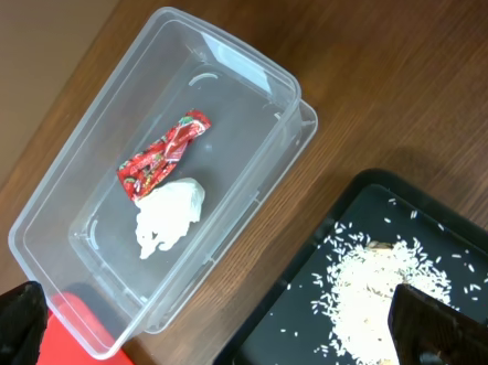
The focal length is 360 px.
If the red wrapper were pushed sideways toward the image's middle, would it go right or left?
right
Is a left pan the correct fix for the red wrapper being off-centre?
yes
